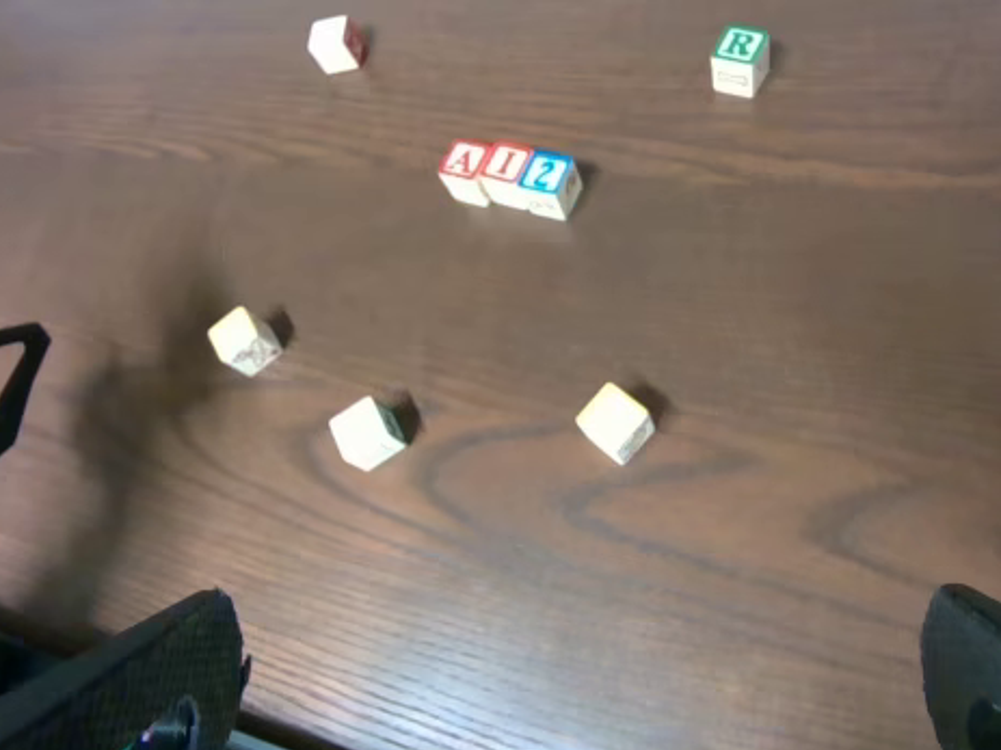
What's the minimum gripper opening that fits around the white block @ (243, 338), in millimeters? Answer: Looks like 41 mm.
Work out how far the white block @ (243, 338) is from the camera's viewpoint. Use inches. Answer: It's roughly 18.5 in from the lens.
